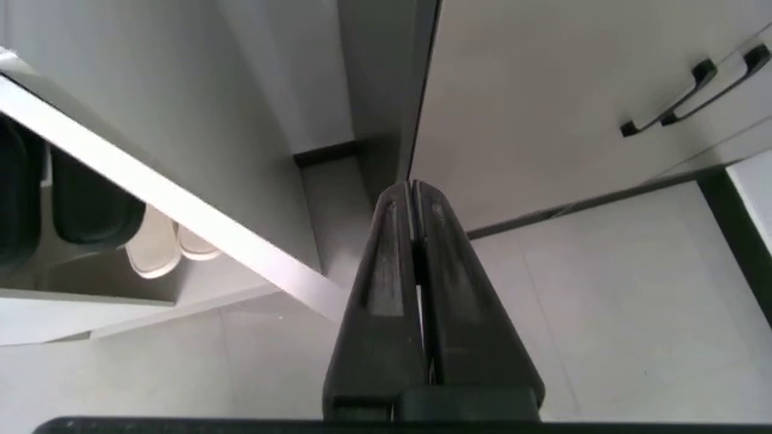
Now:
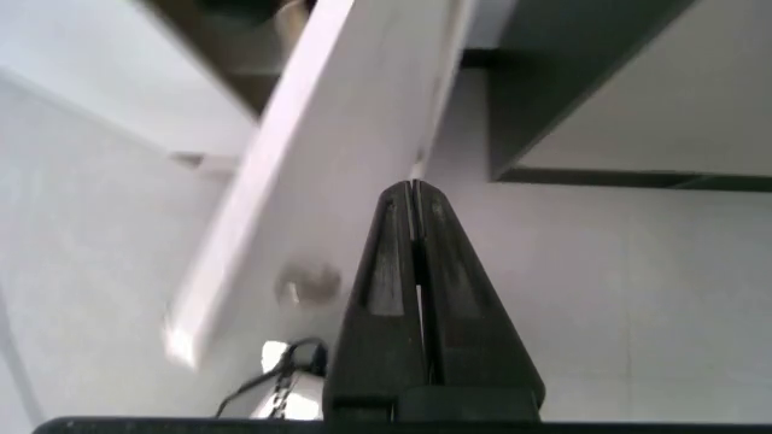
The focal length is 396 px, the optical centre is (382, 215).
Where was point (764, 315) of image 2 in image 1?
[669, 306]
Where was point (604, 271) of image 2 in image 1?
[521, 312]
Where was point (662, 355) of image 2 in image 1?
[600, 375]
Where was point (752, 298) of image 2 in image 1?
[654, 294]
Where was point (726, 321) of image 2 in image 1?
[642, 322]
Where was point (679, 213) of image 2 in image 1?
[567, 238]
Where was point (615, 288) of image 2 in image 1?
[536, 325]
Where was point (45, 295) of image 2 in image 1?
out of view
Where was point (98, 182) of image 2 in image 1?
out of view
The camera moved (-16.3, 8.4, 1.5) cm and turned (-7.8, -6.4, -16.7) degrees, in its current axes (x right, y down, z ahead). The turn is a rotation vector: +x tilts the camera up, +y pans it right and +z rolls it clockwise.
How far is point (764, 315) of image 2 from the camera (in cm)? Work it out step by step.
Same point in image 1: (669, 306)
Lens distortion: small
With the camera's turn undone = (669, 306) rotated by (7.8, 6.4, 16.7) degrees = (695, 345)
Disparity in x = 695 - 764 = -69 px
Pixels from centre = 695 - 382 = 313 px
Depth = (focal length × move right - pixels from centre × move ahead) / disparity = (396 × (-16.3) - 313 × 1.5) / (-69) = (-6454.8 - 469.5) / (-69) = -6924.3 / (-69) = 100.4 cm
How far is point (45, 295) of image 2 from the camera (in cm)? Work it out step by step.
Same point in image 1: out of view, so can't triangulate
Depth ≈ 107.6 cm
